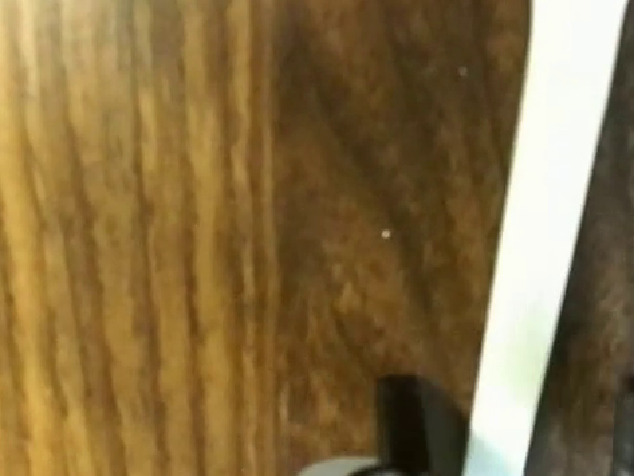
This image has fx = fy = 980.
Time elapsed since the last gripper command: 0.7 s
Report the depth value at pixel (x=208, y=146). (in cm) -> about 15.3 cm
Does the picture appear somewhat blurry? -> Yes, it does.
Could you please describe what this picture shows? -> The picture shows a close view of a brown wood-grain surface with a long white strip on the right and dark and pale parts at the bottom edge.
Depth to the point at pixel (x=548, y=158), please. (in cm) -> about 15.5 cm
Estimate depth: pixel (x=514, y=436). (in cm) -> about 16.9 cm
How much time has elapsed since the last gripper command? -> 0.7 s
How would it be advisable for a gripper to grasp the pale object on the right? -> Gently, across its narrow width.
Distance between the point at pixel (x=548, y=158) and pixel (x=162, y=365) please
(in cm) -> about 7.1 cm
